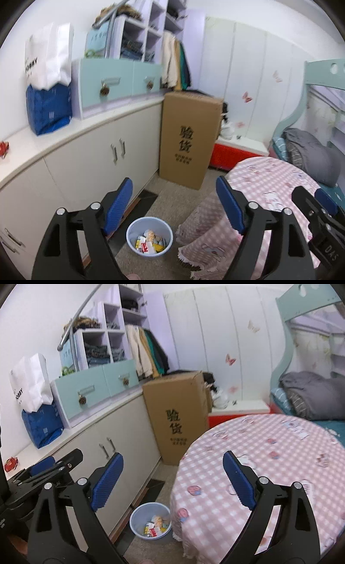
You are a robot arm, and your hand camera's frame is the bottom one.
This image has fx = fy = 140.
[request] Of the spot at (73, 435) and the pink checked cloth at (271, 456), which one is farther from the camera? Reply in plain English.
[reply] The spot at (73, 435) is the farther one.
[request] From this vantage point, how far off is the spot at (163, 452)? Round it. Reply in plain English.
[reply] The spot at (163, 452) sits about 130 centimeters away.
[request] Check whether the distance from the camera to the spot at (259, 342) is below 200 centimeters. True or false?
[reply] true
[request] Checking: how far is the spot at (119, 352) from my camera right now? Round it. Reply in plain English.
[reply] The camera is 101 centimeters from the spot at (119, 352).
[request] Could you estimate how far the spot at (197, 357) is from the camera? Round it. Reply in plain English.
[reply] It's about 142 centimeters away.
